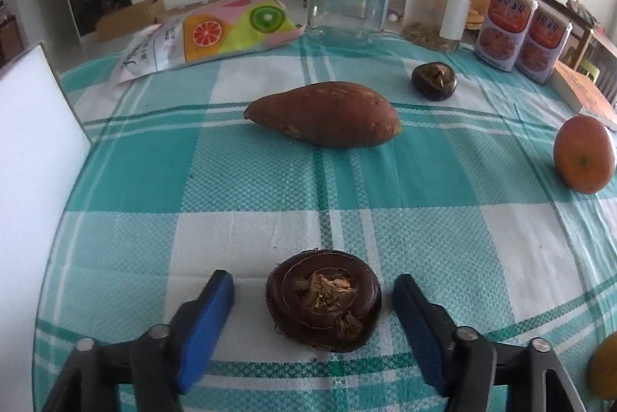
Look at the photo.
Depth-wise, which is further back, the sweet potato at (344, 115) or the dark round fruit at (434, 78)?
dark round fruit

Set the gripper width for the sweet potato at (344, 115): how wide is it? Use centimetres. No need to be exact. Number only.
4

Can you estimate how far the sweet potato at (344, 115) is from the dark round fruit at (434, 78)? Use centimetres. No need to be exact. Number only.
11

